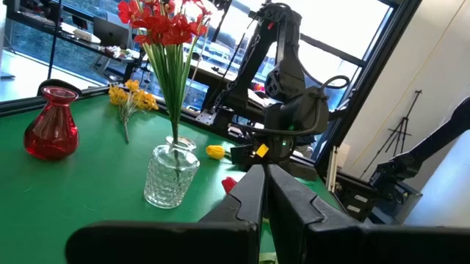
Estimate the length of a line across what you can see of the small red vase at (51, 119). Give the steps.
True size: about 11.1 cm
Opposite edges: (51, 86), (51, 160)
Size in pixels = 160 - 86 = 74 px
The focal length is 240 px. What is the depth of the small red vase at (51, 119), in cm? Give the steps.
Depth = focal length * true size / size in pixels = 240 * 11.1 / 74 = 36.0 cm
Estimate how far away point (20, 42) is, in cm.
306.8
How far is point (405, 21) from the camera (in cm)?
71.6
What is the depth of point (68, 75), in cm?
311.0
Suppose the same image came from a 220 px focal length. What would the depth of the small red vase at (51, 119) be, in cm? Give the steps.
Depth = focal length * true size / size in pixels = 220 * 11.1 / 74 = 33.0 cm
